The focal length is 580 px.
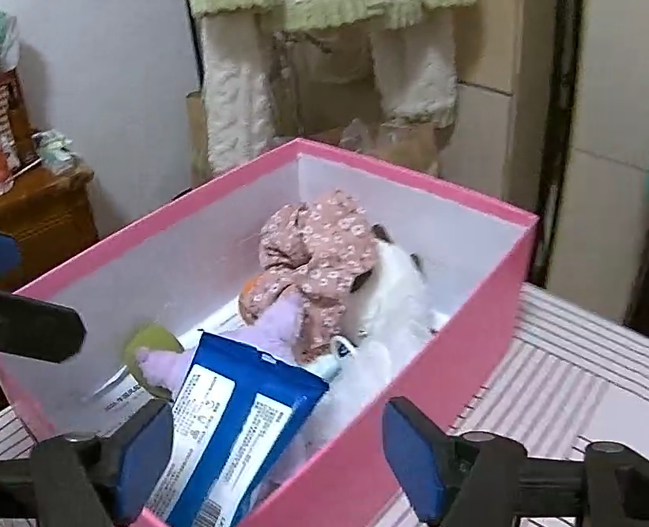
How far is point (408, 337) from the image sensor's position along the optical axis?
0.382 meters

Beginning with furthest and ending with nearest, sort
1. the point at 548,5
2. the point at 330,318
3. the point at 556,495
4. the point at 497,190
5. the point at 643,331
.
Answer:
the point at 497,190 > the point at 548,5 > the point at 643,331 > the point at 330,318 > the point at 556,495

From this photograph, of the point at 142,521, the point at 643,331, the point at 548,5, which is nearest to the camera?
the point at 142,521

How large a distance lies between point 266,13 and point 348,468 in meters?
0.849

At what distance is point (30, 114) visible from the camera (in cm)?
127.2

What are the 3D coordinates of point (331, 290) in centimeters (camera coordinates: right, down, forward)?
(0.4, 1.6, 35.2)

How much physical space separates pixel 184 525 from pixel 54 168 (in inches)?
36.92

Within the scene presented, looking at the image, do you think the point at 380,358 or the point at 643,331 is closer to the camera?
the point at 380,358

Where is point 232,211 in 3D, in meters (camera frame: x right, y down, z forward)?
(-0.067, -0.039, 0.432)

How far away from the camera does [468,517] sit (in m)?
0.074

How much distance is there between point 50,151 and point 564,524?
110.1cm

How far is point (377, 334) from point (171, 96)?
4.394 feet

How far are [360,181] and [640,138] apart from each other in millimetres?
774

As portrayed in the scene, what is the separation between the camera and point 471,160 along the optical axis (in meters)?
1.354

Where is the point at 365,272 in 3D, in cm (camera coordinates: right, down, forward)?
(2.6, 0.6, 38.0)

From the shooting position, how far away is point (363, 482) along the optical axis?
265mm

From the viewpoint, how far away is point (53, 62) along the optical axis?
1.261m

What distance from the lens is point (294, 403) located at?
11.60 inches

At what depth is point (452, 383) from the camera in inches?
12.67

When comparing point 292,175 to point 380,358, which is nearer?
point 380,358

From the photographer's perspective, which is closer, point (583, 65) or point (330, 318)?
point (330, 318)

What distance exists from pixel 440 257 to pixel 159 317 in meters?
0.205

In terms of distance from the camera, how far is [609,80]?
939mm
